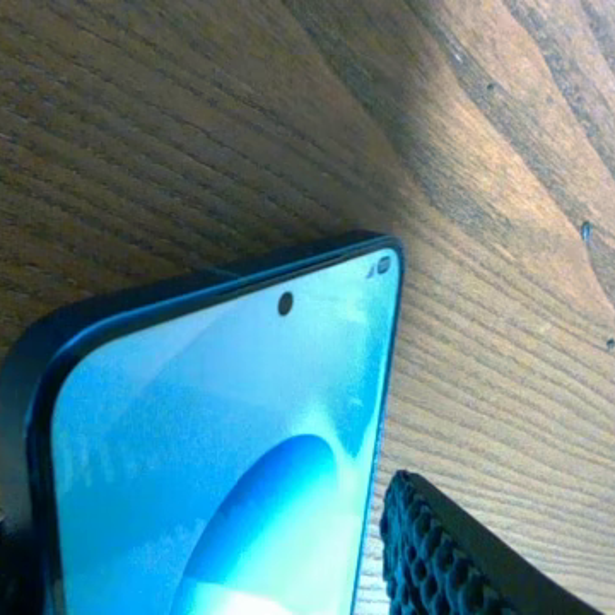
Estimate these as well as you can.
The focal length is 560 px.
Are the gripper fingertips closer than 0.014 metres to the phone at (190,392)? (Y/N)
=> N.
